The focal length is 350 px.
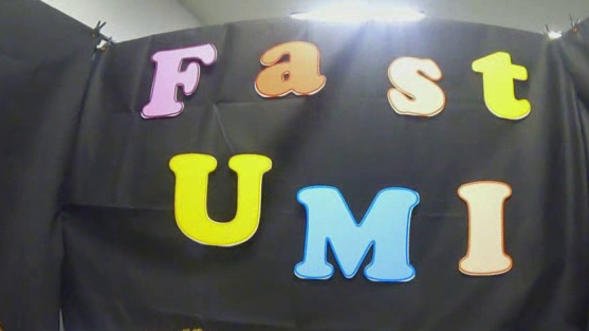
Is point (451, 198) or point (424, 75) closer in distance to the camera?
point (451, 198)

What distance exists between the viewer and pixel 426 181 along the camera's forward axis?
93.1cm

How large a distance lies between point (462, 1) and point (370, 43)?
7.290 ft

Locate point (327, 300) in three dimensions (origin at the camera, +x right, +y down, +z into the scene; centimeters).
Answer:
(9.5, 43.4, 89.0)

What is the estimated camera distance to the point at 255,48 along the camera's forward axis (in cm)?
114.6

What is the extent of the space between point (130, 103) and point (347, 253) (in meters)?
0.98

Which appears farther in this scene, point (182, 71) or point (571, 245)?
point (182, 71)

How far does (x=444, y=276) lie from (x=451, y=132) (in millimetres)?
487

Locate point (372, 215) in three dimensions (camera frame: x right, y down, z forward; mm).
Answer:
(223, 157, 934)

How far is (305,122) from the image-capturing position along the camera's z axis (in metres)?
1.03

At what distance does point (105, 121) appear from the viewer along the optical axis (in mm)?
1158

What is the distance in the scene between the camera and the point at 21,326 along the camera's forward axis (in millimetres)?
806

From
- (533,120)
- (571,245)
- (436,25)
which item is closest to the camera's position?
(571,245)

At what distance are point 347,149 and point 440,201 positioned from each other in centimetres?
32.3

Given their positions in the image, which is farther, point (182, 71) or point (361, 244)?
point (182, 71)

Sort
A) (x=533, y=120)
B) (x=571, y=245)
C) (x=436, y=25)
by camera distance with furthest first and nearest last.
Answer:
(x=436, y=25)
(x=533, y=120)
(x=571, y=245)

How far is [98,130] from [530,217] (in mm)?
1521

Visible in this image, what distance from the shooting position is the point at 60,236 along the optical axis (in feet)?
3.43

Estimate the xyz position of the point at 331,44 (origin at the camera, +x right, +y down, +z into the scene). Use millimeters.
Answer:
(126, -478, 1106)

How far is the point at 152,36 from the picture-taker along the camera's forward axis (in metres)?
1.26

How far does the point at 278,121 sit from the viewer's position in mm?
1043

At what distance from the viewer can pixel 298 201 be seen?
975 mm

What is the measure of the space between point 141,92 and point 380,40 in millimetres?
890
